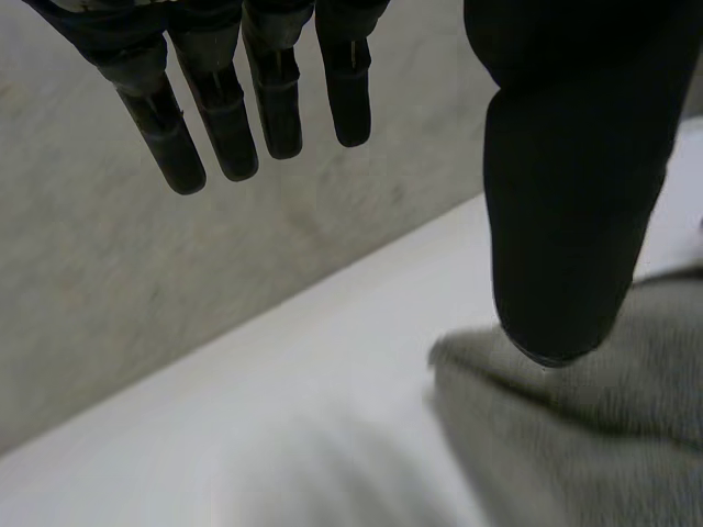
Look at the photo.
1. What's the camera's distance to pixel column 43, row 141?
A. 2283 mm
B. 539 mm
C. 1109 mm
B
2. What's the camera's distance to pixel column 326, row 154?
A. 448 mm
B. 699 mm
B
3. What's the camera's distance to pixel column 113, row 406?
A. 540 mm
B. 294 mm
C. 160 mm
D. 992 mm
A
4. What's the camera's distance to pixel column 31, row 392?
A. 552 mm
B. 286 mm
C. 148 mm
A
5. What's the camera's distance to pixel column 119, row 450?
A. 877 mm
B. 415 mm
B
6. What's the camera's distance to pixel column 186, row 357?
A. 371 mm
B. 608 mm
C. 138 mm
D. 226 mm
B
